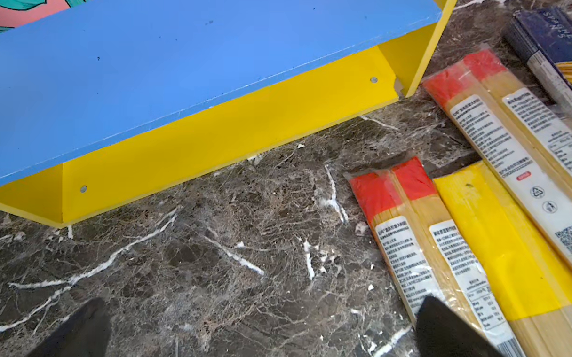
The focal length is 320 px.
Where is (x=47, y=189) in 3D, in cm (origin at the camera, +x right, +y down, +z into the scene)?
(-31.2, 1.3, 39.5)

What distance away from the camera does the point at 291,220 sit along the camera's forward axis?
1.307 ft

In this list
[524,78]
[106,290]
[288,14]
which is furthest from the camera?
[524,78]

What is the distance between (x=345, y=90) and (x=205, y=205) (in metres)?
0.240

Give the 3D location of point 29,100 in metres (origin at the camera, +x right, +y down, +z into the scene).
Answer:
(-0.277, -0.078, 0.313)

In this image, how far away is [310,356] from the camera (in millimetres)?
353

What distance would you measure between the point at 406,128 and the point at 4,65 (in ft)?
1.639

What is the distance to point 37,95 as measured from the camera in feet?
1.029

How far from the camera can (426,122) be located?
1.392 feet

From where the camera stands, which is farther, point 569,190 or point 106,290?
point 106,290

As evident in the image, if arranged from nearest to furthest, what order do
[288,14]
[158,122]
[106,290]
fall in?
[158,122], [288,14], [106,290]

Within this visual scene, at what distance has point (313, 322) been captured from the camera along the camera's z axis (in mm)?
362

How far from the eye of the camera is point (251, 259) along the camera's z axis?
387 mm

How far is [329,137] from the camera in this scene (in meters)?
0.430

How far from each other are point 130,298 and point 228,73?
10.86 inches

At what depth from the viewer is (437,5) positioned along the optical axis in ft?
1.003

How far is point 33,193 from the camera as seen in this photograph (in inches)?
14.56

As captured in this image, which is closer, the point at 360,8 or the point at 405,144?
the point at 360,8

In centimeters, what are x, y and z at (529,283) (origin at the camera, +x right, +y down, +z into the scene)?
(22.6, 8.9, 33.1)

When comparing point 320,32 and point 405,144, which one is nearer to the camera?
point 320,32

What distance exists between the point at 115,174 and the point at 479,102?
0.469m

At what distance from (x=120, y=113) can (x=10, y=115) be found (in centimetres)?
12.7

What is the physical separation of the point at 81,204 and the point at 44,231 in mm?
62
